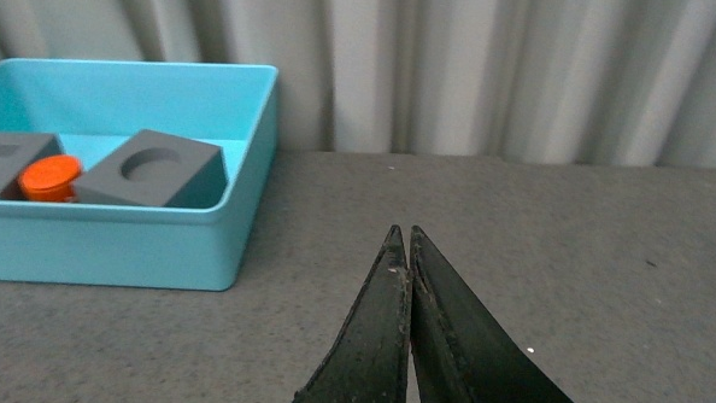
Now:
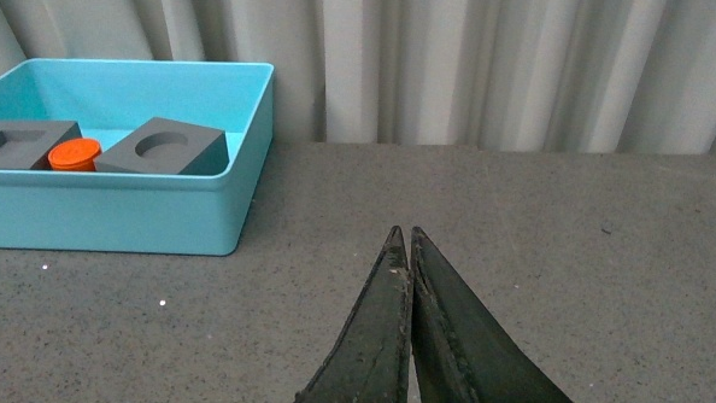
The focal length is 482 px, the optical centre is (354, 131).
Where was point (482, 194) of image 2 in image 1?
[509, 216]
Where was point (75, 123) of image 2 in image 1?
[53, 136]
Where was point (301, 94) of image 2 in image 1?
[308, 98]
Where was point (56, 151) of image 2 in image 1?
[30, 171]
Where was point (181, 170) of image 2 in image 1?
[172, 197]
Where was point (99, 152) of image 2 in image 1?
[79, 173]
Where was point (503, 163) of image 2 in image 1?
[530, 178]
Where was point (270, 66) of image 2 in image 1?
[273, 69]
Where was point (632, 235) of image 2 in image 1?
[680, 268]
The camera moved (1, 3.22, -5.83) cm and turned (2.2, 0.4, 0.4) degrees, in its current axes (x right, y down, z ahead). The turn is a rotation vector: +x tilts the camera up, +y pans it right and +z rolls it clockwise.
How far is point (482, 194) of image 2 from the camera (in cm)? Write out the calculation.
Same point in image 1: (509, 216)
Lens distortion: small
Without the rotation = (509, 216) rotated by (-2.2, -0.4, -0.4) degrees = (507, 234)
Parallax in y = 234 - 194 = 40 px
Pixels from centre = 234 - 131 = 103 px
Depth = (focal length * move down - pixels from centre * move ahead) / parallax = (482 * 3.22 - 103 * (-5.83)) / 40 = (1552.04 - (-600.49)) / 40 = 2152.53 / 40 = 53.8 cm
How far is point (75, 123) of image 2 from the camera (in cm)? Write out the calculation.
Same point in image 1: (53, 136)
Lens distortion: small
Without the rotation = (53, 136) rotated by (-2.2, -0.4, -0.4) degrees = (48, 157)
Parallax in y = 157 - 123 = 34 px
Pixels from centre = 157 - 131 = 26 px
Depth = (focal length * move down - pixels from centre * move ahead) / parallax = (482 * 3.22 - 26 * (-5.83)) / 34 = (1552.04 - (-151.58)) / 34 = 1703.62 / 34 = 50.1 cm
